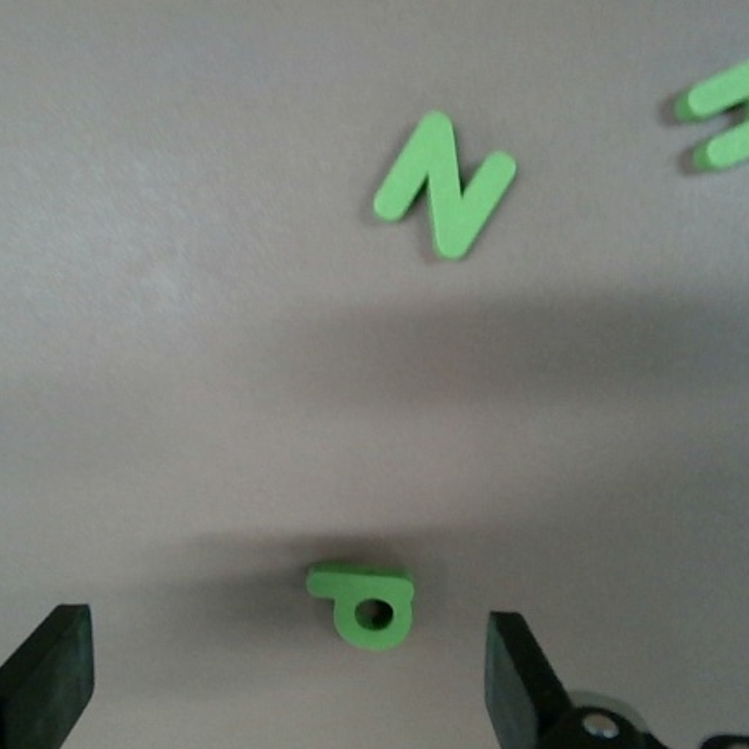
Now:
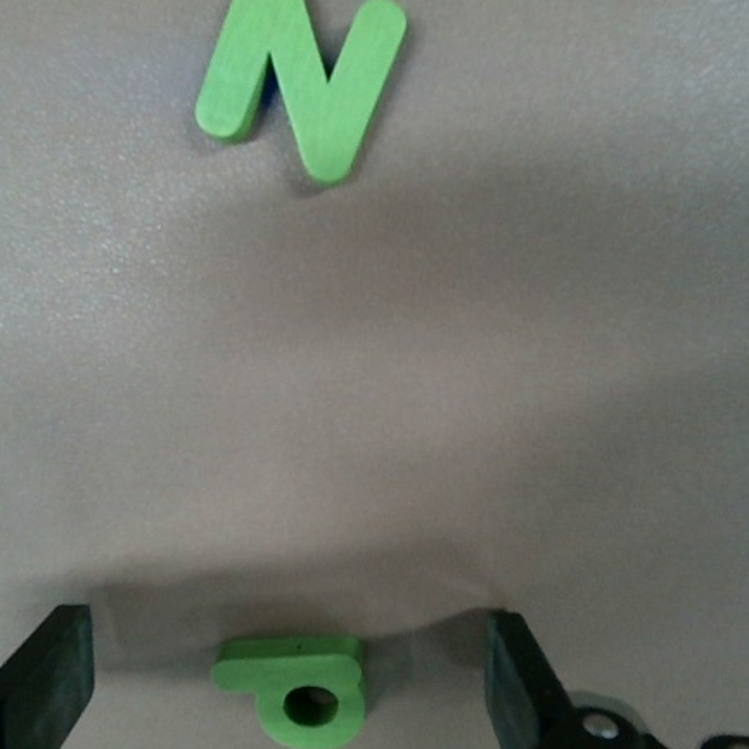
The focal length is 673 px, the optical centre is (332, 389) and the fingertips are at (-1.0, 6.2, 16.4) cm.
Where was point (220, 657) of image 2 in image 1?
[314, 570]
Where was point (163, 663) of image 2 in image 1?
[269, 574]
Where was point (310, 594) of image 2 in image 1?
[383, 538]
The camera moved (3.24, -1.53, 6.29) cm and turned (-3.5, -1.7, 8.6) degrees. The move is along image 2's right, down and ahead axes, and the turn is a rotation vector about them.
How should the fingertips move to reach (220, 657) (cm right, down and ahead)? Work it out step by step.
Match in image 1: (314, 570)
Lens distortion: small
Corrected for the turn = (314, 570) rotated by (3.5, 1.7, -8.6) degrees = (358, 526)
Parallax in x = 358 − 220 = 138 px
Pixels from centre = 358 − 332 = 26 px
Depth = (focal length × move right − pixels from centre × move ahead) / parallax = (673 × 3.24 − 26 × 6.29) / 138 = (2180.52 − 163.54) / 138 = 2016.98 / 138 = 14.6 cm
Right of the camera = (x − centre x) × depth / focal length = (220 − 332) × 14.6 / 673 = -2.4 cm
Down from the camera = (y − centre y) × depth / focal length = (657 − 389) × 14.6 / 673 = 5.8 cm
From the fingertips = (right, down, depth) − fingertips = (-2.4, 5.8, 14.6) − (-1.0, 6.2, 16.4) = (-1.4, -0.4, -1.8) cm
Between the fingers? yes
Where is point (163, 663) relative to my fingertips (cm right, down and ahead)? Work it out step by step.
Match in image 1: (269, 574)
Lens distortion: small
Corrected for the turn = (269, 574) rotated by (3.5, 1.7, -8.6) degrees = (315, 536)
Parallax in x = 315 − 163 = 152 px
Pixels from centre = 315 − 332 = -17 px
Depth = (focal length × move right − pixels from centre × move ahead) / parallax = (673 × 3.24 − (-17) × 6.29) / 152 = (2180.52 − (-106.93)) / 152 = 2287.45 / 152 = 15.0 cm
Right of the camera = (x − centre x) × depth / focal length = (163 − 332) × 15.0 / 673 = -3.8 cm
Down from the camera = (y − centre y) × depth / focal length = (663 − 389) × 15.0 / 673 = 6.1 cm
From the fingertips = (right, down, depth) − fingertips = (-3.8, 6.1, 15.0) − (-1.0, 6.2, 16.4) = (-2.8, -0.1, -1.4) cm
Between the fingers? maybe
